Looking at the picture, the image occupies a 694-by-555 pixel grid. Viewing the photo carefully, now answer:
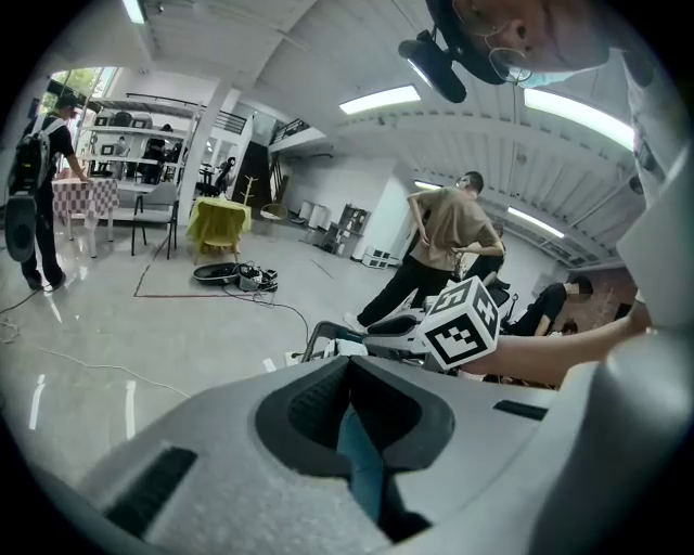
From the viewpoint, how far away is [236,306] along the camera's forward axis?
124.4 cm

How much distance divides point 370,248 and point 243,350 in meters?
3.683

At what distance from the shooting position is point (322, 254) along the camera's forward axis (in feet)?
12.134

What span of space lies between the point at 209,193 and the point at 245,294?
2.949 m

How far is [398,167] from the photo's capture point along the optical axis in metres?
3.503

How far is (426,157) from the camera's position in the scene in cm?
283.4

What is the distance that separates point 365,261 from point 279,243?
2191mm

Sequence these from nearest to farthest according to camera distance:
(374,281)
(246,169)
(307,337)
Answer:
(307,337)
(374,281)
(246,169)

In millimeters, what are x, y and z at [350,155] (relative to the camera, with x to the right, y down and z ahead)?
(77, -3594, 4193)

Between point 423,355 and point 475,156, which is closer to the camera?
point 423,355

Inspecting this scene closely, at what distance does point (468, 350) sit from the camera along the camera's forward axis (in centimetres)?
14.2

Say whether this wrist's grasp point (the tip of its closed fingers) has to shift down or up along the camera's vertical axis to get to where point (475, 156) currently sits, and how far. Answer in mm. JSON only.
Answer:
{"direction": "up", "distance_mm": 2126}

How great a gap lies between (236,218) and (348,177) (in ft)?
12.378

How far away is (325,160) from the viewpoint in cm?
483.8

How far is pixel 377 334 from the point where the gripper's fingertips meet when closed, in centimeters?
16.7

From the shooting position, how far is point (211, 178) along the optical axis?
2.657m

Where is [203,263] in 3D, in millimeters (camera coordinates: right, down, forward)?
(-1648, -146, 1503)

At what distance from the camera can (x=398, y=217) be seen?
14.425 feet

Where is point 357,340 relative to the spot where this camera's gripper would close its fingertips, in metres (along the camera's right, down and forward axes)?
(0.019, 0.136, 0.353)

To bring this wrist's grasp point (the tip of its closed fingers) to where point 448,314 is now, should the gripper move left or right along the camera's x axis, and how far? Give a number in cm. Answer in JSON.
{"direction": "right", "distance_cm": 9.3}

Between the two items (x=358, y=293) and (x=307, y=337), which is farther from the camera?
(x=358, y=293)

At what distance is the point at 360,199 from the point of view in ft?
13.399

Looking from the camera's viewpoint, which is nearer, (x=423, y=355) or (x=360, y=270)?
(x=423, y=355)

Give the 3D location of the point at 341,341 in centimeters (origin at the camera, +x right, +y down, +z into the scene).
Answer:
(-2.0, 17.9, 43.0)

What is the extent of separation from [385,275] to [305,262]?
7.086 ft

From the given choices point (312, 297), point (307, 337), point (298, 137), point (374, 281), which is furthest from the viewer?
point (298, 137)

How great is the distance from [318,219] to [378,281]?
288.2 cm
